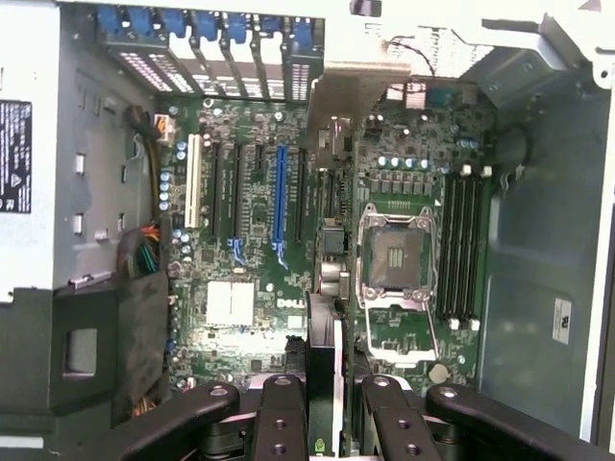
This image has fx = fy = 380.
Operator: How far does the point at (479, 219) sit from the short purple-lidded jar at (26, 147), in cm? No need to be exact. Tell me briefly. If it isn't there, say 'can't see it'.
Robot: can't see it
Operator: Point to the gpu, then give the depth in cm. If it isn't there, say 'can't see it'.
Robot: (326, 327), 13 cm
